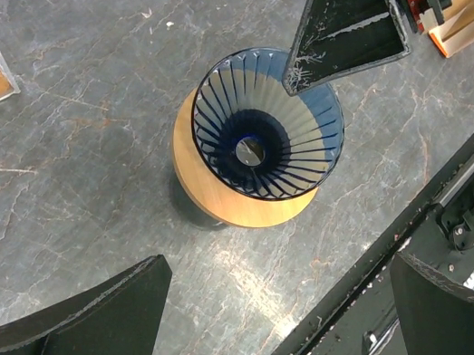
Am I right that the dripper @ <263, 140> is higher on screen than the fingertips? Yes
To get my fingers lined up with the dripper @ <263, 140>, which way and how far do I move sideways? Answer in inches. Left 0.5 inches
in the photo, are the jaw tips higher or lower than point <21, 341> Higher
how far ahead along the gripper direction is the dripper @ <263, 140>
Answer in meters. 0.164 meters
